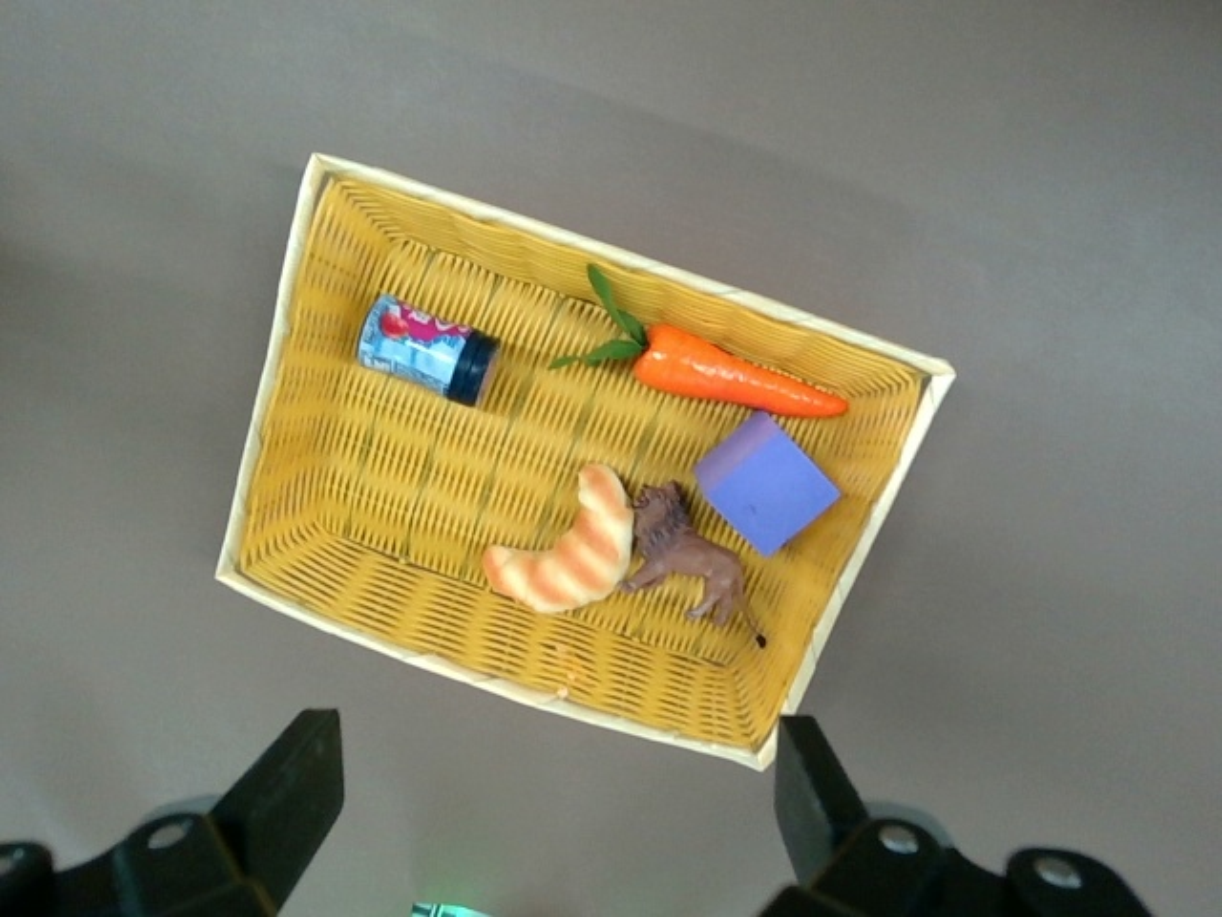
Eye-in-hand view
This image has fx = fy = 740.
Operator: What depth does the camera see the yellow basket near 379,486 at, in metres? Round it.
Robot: I'd estimate 0.52 metres.
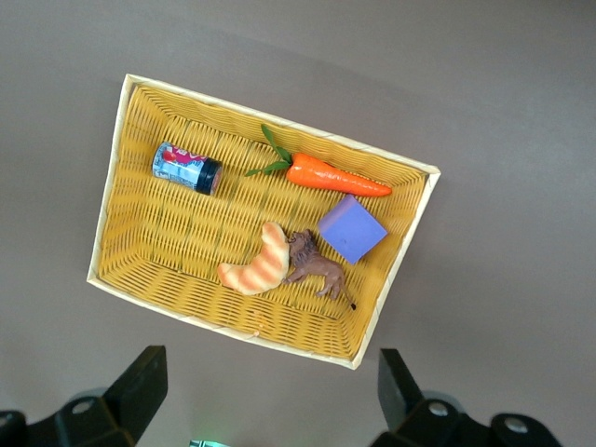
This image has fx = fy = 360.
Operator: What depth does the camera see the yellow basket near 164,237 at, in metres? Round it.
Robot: I'd estimate 0.52 metres.
